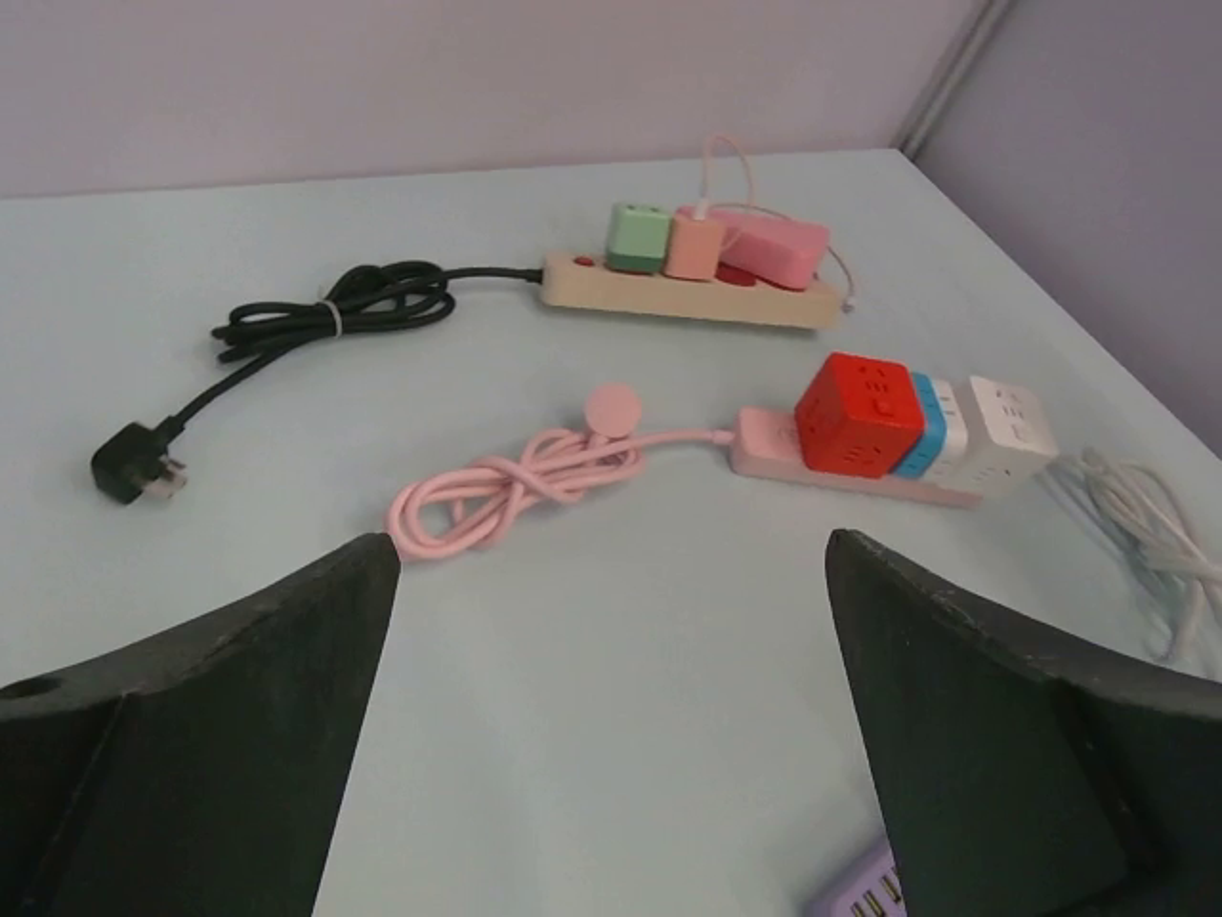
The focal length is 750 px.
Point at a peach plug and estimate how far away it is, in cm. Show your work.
Location: (695, 245)
Edge pixels: (686, 279), (702, 218)
Size in the image = √((702 − 686)² + (279 − 218)²) = 63 px
Real size ≈ 4.6 cm
Distance from the camera = focal length × real size ÷ size in the image = 750 × 4.6 ÷ 63 = 54.8 cm
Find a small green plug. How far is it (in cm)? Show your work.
Location: (634, 237)
Edge pixels: (632, 271), (643, 205)
Size in the image = √((643 − 632)² + (271 − 205)²) = 67 px
Real size ≈ 4.8 cm
Distance from the camera = focal length × real size ÷ size in the image = 750 × 4.8 ÷ 67 = 53.7 cm
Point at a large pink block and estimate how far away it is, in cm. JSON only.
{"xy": [774, 249], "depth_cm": 59.8}
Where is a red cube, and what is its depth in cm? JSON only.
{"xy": [860, 407], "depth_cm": 47.1}
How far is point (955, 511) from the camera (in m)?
0.56
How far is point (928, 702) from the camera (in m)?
0.10
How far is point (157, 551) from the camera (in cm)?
38.7
